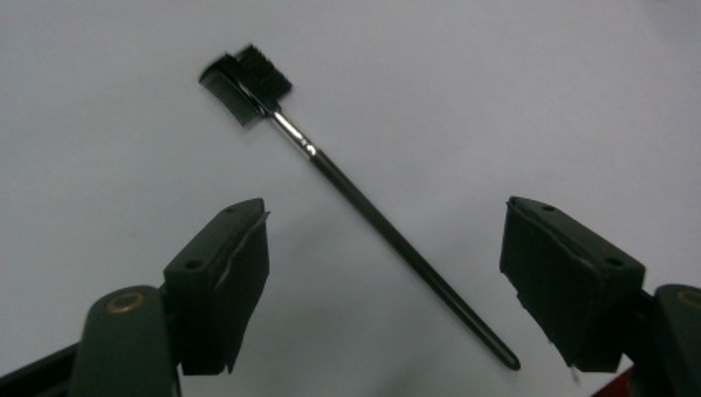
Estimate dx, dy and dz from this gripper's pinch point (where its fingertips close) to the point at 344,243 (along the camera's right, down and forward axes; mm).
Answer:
(-12, 10, 27)

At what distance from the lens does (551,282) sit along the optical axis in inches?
3.14

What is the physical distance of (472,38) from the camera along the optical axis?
0.522ft

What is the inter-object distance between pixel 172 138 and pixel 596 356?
143 millimetres

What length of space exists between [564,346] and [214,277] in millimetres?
73

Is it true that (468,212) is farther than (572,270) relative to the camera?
Yes

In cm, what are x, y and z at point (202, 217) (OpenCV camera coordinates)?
(-5.5, 0.7, 13.3)

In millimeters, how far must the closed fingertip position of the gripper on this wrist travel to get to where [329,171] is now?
36

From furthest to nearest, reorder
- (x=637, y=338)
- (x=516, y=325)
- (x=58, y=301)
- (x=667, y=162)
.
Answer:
(x=667, y=162) → (x=516, y=325) → (x=58, y=301) → (x=637, y=338)

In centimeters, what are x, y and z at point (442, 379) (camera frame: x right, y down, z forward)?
(3.6, 7.1, 14.1)

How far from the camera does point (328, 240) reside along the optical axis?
5.48 inches

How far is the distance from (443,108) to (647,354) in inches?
4.43

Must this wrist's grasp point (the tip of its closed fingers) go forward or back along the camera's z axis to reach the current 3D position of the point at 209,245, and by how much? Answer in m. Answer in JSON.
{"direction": "back", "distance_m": 0.040}

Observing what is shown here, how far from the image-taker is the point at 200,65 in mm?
139

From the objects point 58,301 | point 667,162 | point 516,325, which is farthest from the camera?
point 667,162

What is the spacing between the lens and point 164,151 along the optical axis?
133 mm

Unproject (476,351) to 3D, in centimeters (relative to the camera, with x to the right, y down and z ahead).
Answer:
(5.1, 6.2, 14.5)

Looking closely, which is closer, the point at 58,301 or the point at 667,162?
the point at 58,301

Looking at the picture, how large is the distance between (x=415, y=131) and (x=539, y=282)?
83 mm

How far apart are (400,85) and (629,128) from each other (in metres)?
0.113

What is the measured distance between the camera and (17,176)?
124 mm

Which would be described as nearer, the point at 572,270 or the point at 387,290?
the point at 572,270

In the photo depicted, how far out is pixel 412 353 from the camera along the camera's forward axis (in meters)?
0.140

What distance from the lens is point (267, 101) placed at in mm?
138

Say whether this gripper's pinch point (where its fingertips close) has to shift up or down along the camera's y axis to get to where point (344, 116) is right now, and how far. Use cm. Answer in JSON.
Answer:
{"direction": "up", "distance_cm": 4.1}

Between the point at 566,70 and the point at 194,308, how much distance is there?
0.182 meters

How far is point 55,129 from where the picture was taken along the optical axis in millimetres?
128
